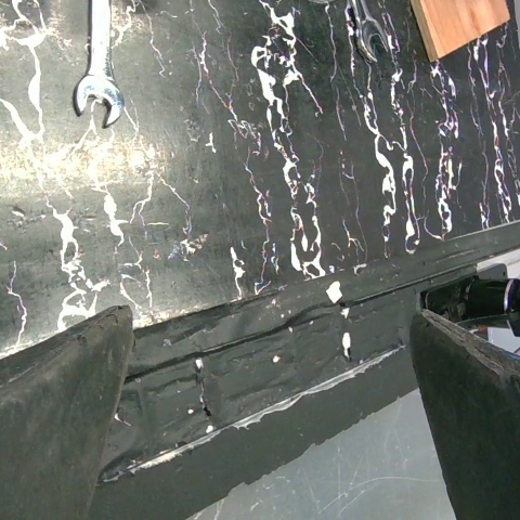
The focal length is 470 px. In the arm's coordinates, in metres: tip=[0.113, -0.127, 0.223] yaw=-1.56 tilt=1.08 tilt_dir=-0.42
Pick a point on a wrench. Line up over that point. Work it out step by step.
Wrench: pixel (98, 81)
Where the gripper would land: (76, 303)
Offset right in the image ≈ 0.008 m
Offset up in the image ≈ 0.154 m
Image right, in the arm's axes = (cos(yaw), sin(yaw)) = (cos(-1.56), sin(-1.56)) = (0.011, -1.000)
Image up, in the arm's axes = (-sin(yaw), cos(yaw)) = (1.000, 0.011)
Move = offset right × image right + offset up × image up = 0.008 × (0.011, -1.000) + 0.154 × (1.000, 0.011) = (0.154, -0.006) m
Goal = tip + move = (0.113, -0.127) + (0.154, -0.006) = (0.267, -0.133) m
Distance to move = √(0.154² + (-0.006)²) = 0.154 m
Already lined up (within 0.02 m)? 0.154 ≥ 0.02, so no
